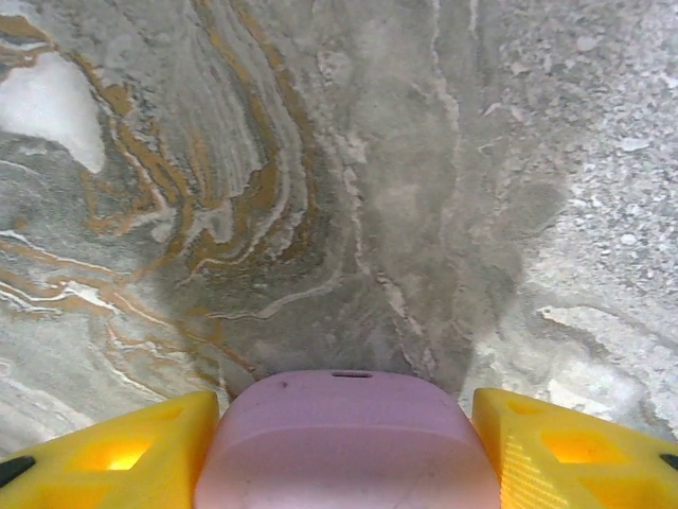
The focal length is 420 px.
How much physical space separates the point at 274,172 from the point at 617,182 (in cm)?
7.2

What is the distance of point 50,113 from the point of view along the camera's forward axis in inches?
3.05

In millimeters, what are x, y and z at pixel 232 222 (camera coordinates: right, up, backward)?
(-22, 7, -85)

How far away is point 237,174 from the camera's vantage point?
83 mm

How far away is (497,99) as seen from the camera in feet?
0.266

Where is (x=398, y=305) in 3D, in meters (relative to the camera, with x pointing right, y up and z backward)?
(0.013, -0.011, -0.092)

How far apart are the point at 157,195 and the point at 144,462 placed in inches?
1.91

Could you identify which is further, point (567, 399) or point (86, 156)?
point (567, 399)

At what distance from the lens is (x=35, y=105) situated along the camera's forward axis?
7.7 cm

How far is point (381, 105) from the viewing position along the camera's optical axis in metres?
0.080

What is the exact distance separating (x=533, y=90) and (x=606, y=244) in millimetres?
38

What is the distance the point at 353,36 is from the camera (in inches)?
3.02

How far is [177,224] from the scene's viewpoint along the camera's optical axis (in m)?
0.085

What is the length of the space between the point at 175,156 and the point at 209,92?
0.046 ft

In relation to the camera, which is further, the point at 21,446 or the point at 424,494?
the point at 21,446

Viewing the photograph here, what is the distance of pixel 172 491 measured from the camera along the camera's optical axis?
70 millimetres

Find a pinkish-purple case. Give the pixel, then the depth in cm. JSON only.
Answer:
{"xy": [344, 424], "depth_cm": 7.2}
